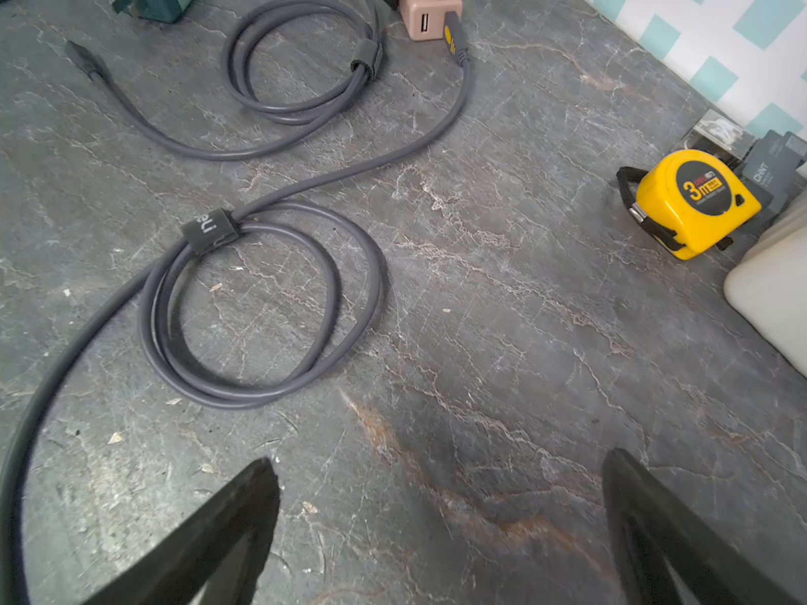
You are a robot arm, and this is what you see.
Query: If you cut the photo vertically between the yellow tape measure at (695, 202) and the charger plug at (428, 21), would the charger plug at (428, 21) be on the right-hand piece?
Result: No
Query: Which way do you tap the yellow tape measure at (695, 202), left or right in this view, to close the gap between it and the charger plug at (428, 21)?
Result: Left
